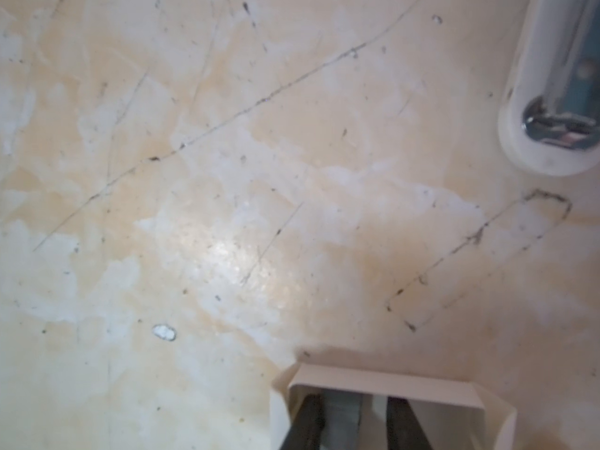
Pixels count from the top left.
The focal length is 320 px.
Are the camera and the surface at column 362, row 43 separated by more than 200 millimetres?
No
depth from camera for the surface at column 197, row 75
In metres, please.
Maybe 0.098 metres.
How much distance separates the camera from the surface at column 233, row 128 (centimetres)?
It's roughly 9.7 centimetres from the lens.
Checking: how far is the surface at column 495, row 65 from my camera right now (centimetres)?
7.6 centimetres.
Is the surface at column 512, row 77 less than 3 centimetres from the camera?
No
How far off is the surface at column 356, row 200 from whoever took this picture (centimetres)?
It's 9.0 centimetres away.
